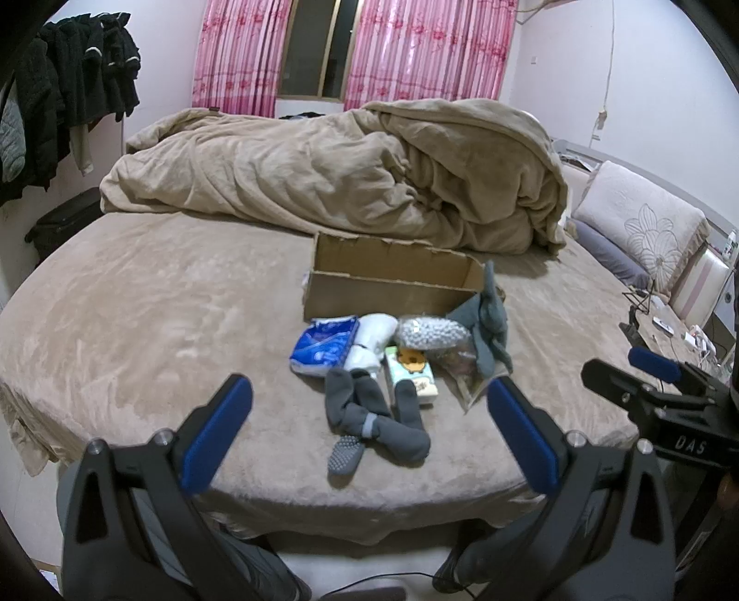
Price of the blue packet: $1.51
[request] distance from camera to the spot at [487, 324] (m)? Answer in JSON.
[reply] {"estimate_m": 0.302}
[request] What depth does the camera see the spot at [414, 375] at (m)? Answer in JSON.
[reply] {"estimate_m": 0.279}
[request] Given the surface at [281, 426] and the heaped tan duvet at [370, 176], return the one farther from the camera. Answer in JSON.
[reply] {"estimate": "heaped tan duvet at [370, 176]"}
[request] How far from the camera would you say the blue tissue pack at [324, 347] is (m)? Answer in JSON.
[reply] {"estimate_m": 0.270}
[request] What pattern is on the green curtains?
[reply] The curtains are pink rather than green, and they have a floral-looking pattern.
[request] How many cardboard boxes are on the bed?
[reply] One
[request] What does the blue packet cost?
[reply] The blue packet costs $1.51.
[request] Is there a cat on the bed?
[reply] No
